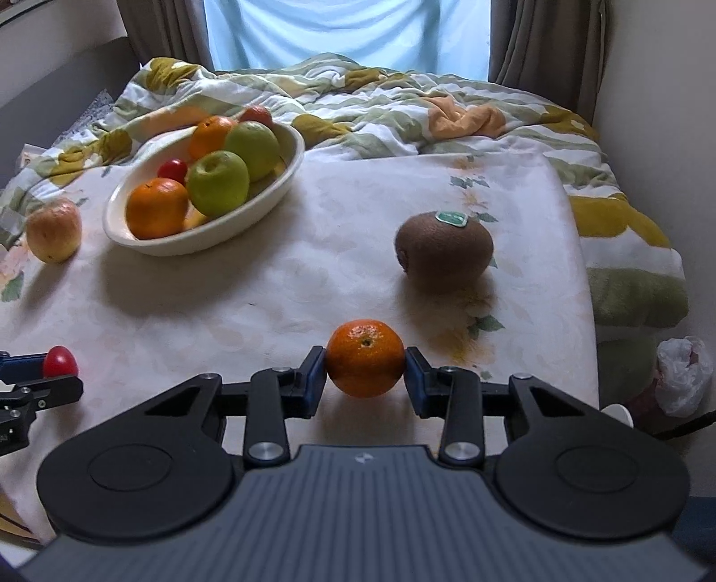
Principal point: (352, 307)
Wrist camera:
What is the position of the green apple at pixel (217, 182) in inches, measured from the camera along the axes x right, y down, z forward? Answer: (-4.2, -2.7, 8.7)
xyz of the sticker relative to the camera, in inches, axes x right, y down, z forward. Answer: (2.2, -1.3, 7.4)
